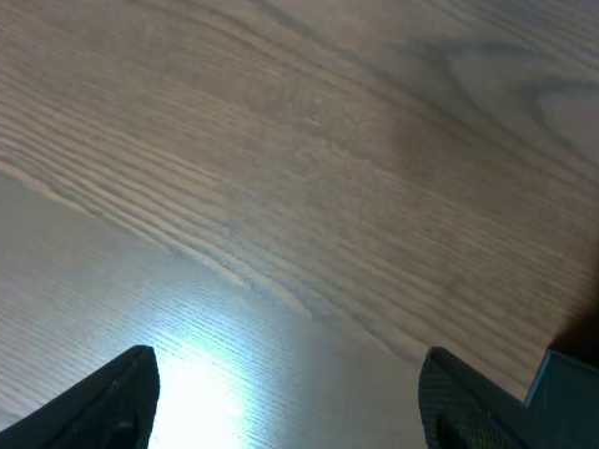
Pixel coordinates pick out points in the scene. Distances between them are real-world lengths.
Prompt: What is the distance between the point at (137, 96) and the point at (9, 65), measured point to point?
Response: The point at (9, 65) lies at a distance from the point at (137, 96) of about 12.9 cm.

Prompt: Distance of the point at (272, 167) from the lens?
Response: Measured from the camera, the point at (272, 167) is 35.5 cm away.

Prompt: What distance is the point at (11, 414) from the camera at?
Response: The picture puts the point at (11, 414) at a depth of 34.9 cm.

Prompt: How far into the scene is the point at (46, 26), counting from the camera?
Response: The estimated depth of the point at (46, 26) from the camera is 36.6 cm.

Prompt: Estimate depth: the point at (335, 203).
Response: The scene depth at the point at (335, 203) is 35.3 cm.

